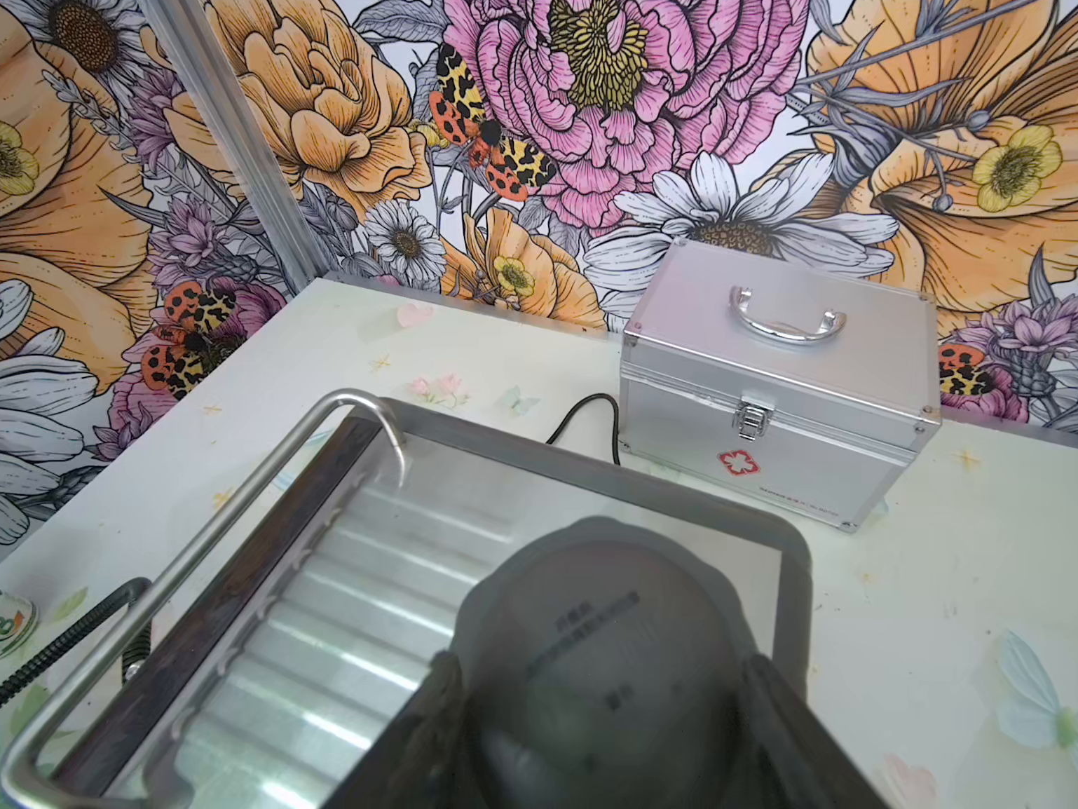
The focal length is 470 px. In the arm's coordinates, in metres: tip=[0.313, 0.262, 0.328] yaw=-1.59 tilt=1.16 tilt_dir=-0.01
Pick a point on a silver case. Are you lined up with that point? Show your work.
Silver case: at (846, 395)
Where the gripper would land if it went straight down: (605, 676)
Error right in the image ≈ 0.187 m
Error up in the image ≈ 0.227 m
Image right, in the arm's axes = (cos(yaw), sin(yaw)) = (cos(-1.59), sin(-1.59)) = (-0.019, -1.000)
Image up, in the arm's axes = (-sin(yaw), cos(yaw)) = (1.000, -0.019)
Move = error right × image right + error up × image up = 0.187 × (-0.019, -1.000) + 0.227 × (1.000, -0.019) = (0.223, -0.191) m
Target = tip + move = (0.313, 0.262) + (0.223, -0.191) = (0.536, 0.071) m
Distance to move = √(0.223² + (-0.191)²) = 0.294 m
Lined up (within 0.02 m)? 0.294 ≥ 0.02, so no
